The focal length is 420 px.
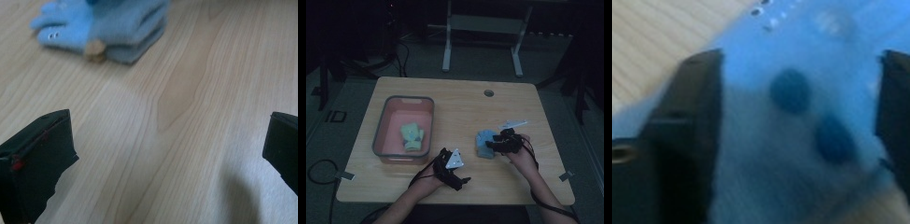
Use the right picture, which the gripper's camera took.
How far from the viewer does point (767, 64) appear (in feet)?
0.424

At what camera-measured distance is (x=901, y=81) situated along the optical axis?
0.086 meters

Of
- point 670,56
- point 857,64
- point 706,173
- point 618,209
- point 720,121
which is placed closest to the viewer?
point 618,209

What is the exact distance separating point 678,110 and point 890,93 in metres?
0.047

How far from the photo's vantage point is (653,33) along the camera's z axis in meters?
0.169

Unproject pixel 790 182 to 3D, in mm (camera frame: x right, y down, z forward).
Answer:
(8, 19, 116)

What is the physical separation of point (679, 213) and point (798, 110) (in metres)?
0.054

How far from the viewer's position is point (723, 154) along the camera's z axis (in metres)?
0.109

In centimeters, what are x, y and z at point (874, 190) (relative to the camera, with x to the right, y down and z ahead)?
(3.3, 2.2, 12.3)

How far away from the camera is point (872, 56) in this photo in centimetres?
13.4

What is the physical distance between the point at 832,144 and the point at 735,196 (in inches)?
1.26

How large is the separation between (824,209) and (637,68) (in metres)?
0.092

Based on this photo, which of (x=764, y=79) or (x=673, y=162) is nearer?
(x=673, y=162)

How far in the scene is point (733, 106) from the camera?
0.120 meters

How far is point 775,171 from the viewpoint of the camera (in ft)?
0.382

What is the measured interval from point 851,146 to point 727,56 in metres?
0.051

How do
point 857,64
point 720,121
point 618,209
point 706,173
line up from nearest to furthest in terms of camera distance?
point 618,209, point 706,173, point 720,121, point 857,64

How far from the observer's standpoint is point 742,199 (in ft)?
0.361

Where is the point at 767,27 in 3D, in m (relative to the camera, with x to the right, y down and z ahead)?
(0.002, -0.029, 0.142)

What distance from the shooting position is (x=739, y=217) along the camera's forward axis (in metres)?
0.109

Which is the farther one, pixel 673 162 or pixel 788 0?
pixel 788 0

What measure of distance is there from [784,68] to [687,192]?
6.2cm
